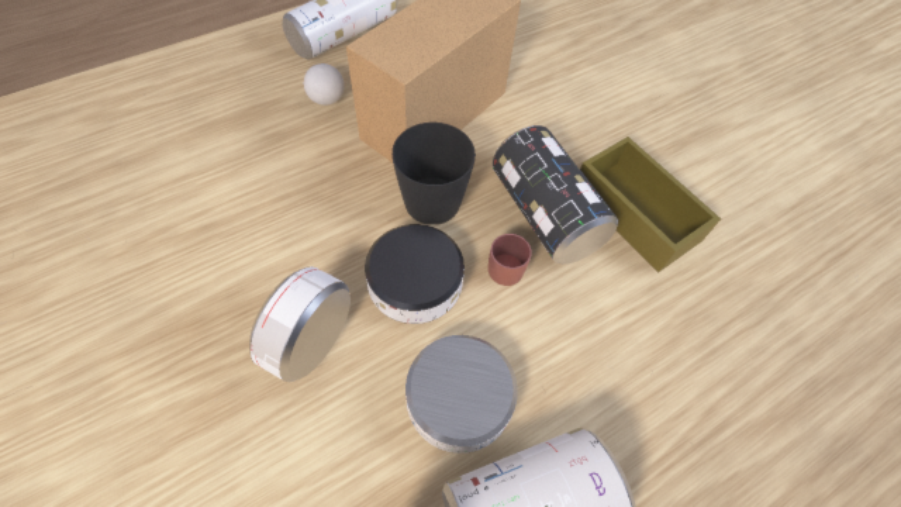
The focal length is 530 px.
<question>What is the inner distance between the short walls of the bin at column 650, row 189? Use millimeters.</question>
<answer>approx. 110mm</answer>
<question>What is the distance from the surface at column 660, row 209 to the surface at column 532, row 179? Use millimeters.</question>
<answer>approx. 149mm</answer>
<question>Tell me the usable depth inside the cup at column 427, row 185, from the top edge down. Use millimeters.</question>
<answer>approx. 68mm</answer>
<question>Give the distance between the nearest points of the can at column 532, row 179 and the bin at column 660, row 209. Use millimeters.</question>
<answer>approx. 10mm</answer>
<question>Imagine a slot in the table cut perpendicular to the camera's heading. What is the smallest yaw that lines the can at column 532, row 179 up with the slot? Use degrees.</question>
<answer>approx. 64°</answer>
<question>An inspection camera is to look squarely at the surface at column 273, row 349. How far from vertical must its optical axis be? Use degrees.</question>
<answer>approx. 51°</answer>
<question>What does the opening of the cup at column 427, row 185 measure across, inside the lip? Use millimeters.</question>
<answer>approx. 71mm</answer>
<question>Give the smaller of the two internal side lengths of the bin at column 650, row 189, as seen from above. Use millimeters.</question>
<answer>approx. 52mm</answer>
